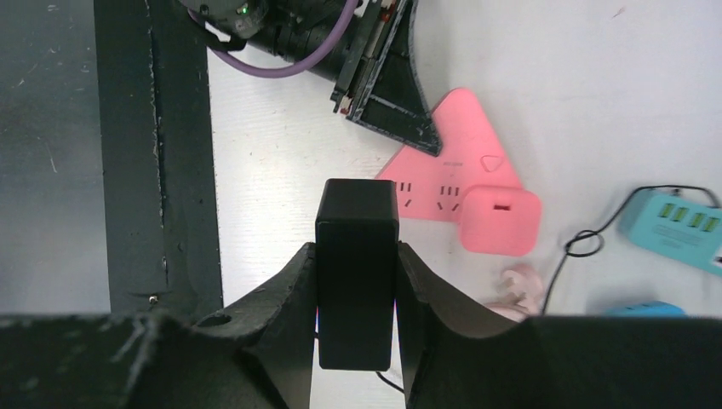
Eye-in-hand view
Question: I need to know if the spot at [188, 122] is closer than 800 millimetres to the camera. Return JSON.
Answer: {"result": true}

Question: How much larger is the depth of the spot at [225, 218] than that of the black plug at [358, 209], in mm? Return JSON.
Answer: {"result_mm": 243}

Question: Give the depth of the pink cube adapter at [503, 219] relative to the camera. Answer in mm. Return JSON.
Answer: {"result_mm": 309}

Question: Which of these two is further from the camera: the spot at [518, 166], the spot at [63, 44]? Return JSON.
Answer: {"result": "spot at [63, 44]"}

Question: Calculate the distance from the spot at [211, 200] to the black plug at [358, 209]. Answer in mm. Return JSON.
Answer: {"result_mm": 291}

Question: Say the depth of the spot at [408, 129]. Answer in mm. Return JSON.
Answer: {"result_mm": 299}

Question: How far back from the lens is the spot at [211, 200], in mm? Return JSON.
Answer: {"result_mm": 384}

